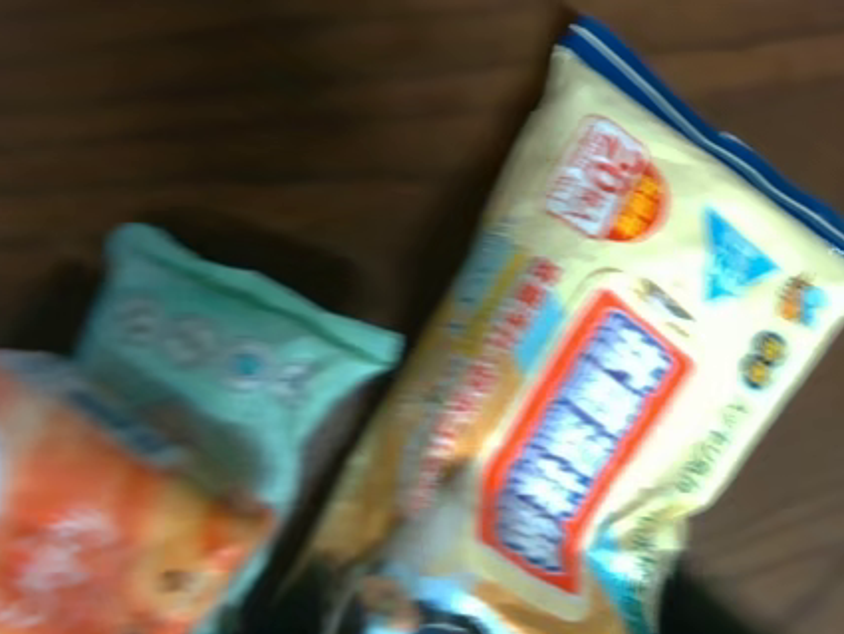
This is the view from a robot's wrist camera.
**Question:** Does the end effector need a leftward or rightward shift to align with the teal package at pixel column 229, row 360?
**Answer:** left

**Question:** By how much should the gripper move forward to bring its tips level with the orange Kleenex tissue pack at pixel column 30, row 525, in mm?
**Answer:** 39 millimeters

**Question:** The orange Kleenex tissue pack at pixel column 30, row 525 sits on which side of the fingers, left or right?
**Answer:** left

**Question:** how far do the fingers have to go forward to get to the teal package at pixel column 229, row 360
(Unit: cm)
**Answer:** 7.7 centimeters

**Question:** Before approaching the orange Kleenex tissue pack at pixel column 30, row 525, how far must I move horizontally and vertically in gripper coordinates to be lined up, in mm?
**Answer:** left 100 millimeters; down 23 millimeters

